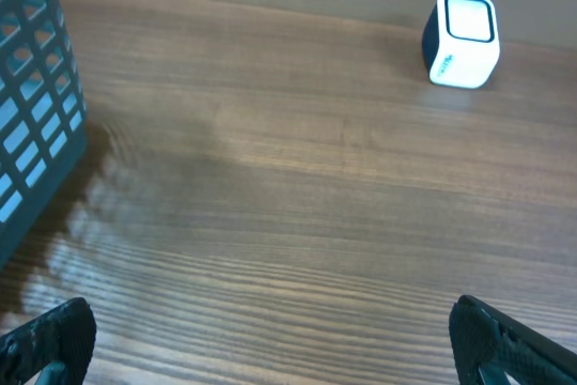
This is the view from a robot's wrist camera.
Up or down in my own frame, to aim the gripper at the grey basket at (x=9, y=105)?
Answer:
up
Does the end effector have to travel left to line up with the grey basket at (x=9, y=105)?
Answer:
Yes.
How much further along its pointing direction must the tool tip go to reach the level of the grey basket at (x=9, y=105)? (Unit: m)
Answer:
0.178
